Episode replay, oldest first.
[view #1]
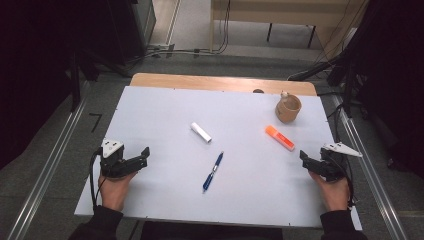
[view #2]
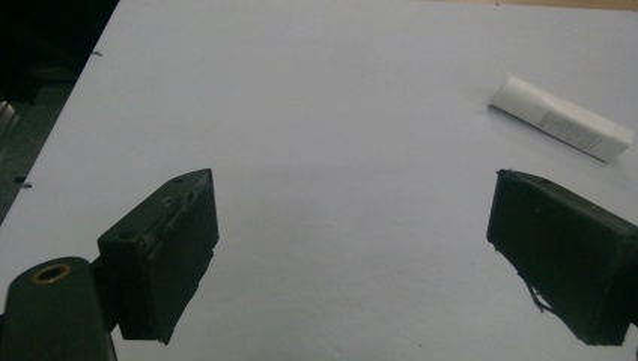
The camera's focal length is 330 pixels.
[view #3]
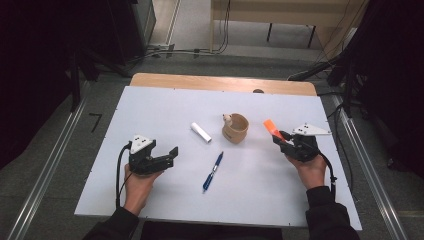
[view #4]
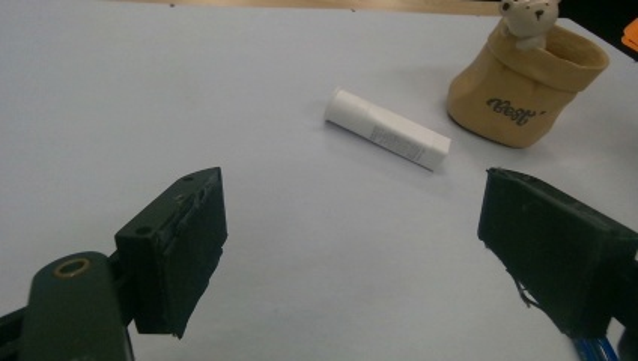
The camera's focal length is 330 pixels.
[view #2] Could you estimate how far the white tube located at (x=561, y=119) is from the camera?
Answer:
226 millimeters
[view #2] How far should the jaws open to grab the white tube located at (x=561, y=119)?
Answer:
25 millimeters
